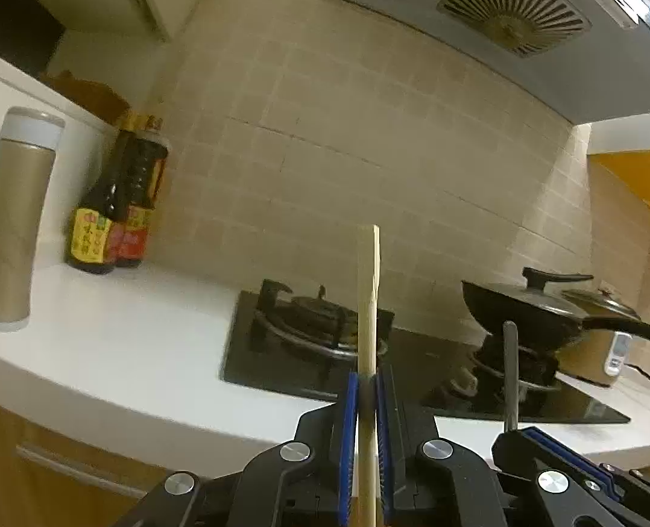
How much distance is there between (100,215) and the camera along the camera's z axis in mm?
511

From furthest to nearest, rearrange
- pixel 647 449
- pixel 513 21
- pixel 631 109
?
1. pixel 631 109
2. pixel 513 21
3. pixel 647 449

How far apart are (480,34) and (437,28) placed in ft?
0.366

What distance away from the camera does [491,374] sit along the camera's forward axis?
595 millimetres

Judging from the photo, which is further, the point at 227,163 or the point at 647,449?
the point at 227,163

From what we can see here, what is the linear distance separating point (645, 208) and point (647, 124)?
1.611ft

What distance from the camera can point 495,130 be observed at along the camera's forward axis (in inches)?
34.88

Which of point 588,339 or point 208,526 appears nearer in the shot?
point 208,526

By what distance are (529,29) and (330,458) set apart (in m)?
0.904

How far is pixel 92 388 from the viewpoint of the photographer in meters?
0.238

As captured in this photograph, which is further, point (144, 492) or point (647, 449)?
point (647, 449)

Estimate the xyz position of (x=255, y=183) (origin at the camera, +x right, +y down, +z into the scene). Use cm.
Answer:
(-15.5, -17.8, 80.4)

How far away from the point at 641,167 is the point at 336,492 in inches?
50.14

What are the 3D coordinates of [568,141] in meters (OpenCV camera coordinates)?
(0.744, -0.399, 0.933)

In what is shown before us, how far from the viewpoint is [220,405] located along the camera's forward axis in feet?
0.945

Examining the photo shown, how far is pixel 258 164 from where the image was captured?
0.799 metres

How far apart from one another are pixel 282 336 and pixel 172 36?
71.6cm

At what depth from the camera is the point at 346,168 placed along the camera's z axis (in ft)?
2.737

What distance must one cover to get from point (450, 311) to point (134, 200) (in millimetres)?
783

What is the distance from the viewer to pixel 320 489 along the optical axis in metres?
0.067

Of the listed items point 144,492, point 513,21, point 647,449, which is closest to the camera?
point 144,492

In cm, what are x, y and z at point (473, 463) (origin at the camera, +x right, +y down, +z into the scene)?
(3.1, 4.3, 6.6)

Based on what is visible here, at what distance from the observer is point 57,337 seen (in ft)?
0.944
